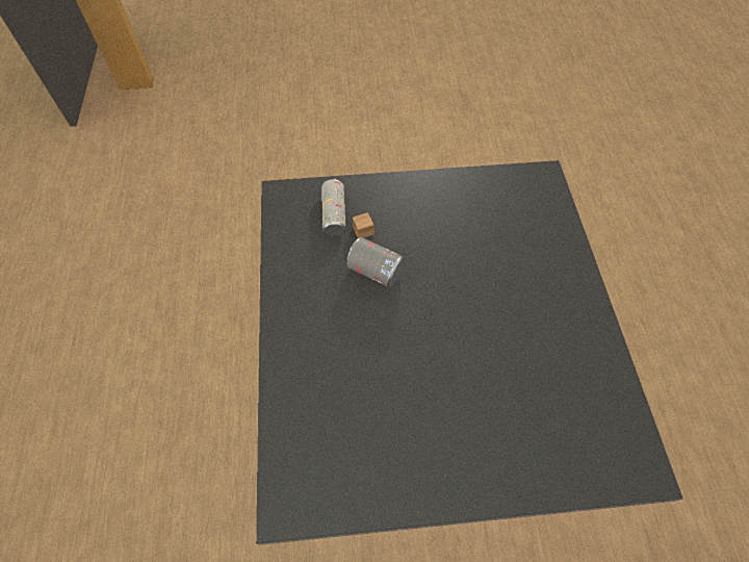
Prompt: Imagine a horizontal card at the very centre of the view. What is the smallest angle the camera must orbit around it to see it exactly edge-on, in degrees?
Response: 59

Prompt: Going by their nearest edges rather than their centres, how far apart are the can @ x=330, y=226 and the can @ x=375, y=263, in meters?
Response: 0.057

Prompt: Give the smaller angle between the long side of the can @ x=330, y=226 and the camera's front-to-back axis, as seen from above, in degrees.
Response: 4

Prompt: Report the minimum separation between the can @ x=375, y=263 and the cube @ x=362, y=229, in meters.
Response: 0.032

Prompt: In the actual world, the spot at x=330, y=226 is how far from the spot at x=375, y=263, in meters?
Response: 0.159

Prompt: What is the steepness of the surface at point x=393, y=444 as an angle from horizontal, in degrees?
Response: 0

